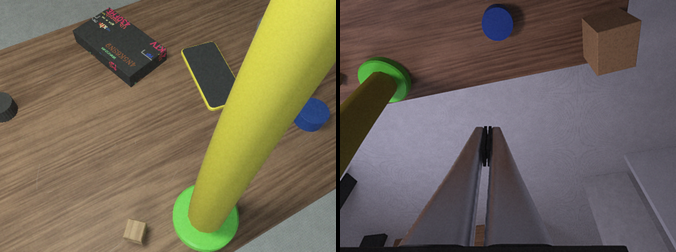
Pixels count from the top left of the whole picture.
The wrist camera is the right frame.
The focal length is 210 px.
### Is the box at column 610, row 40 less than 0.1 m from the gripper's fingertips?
no

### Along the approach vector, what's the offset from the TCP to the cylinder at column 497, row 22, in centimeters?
26.0 cm.

